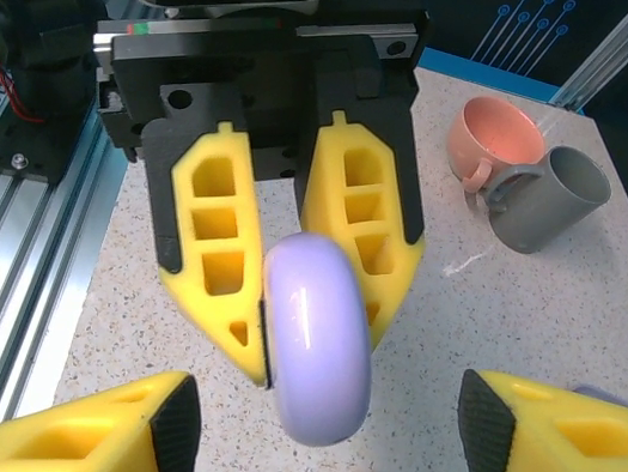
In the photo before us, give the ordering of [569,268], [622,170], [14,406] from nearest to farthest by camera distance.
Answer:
1. [14,406]
2. [569,268]
3. [622,170]

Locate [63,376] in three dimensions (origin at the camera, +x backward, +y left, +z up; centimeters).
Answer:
(-36.3, 19.2, -10.8)

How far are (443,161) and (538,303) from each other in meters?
0.216

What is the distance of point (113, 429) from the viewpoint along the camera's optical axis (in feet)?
0.228

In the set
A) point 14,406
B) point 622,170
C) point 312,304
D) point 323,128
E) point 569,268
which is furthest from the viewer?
point 622,170

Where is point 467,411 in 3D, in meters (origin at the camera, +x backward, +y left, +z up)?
(-0.090, -0.029, -0.034)

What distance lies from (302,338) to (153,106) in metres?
0.079

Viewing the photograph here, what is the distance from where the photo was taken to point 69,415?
0.239 ft

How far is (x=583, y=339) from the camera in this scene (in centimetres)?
53.3

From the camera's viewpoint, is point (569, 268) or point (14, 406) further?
point (569, 268)

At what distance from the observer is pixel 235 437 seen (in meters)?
0.375

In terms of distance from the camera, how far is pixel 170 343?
398 mm

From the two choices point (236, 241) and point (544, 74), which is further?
point (544, 74)

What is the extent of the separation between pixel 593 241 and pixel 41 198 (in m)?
0.665

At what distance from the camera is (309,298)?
0.321 feet

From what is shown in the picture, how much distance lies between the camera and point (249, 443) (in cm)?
37.6

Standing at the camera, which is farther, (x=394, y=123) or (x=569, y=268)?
(x=569, y=268)

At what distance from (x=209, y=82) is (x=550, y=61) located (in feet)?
2.781

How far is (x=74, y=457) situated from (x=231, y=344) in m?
0.045

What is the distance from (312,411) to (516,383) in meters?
0.041

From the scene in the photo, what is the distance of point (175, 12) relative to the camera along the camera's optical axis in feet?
0.407

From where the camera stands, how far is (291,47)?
123 millimetres

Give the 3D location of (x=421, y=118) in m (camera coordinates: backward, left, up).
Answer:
(-0.657, -0.153, 0.168)
